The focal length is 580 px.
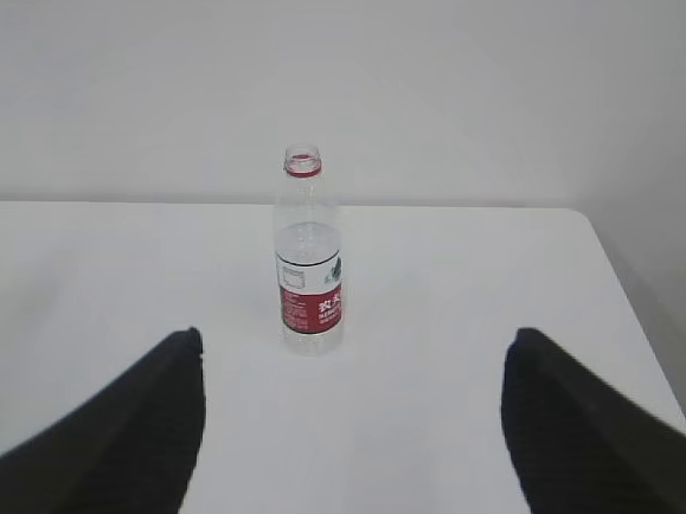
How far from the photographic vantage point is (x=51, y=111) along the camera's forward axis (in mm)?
753

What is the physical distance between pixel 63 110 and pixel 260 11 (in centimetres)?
29.7

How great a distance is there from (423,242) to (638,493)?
26.66 inches

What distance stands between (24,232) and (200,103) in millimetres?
284

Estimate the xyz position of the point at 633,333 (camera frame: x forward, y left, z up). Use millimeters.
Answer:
(619, -308, -81)

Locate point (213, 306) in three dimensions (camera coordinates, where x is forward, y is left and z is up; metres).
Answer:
(0.661, 0.145, -0.055)

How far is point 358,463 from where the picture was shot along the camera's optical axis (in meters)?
0.509

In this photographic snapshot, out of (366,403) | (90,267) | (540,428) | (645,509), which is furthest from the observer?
(90,267)

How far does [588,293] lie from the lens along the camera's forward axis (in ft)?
2.191

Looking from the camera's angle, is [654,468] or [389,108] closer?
[654,468]

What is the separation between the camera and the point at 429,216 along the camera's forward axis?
78.9cm

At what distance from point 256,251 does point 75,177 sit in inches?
11.70

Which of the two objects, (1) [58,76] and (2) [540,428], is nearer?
(2) [540,428]

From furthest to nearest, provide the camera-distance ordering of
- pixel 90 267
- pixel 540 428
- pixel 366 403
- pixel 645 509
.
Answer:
pixel 90 267 → pixel 366 403 → pixel 540 428 → pixel 645 509

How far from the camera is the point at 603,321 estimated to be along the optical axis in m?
0.633

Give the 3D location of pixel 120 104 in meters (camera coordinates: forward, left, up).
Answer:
(0.740, 0.282, 0.193)

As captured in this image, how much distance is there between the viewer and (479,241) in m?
0.744

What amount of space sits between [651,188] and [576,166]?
0.365 feet

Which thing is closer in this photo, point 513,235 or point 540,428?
point 540,428

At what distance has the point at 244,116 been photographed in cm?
74.2

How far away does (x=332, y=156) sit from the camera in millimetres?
774

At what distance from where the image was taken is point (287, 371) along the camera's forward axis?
588mm

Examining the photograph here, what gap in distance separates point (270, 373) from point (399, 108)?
1.185ft
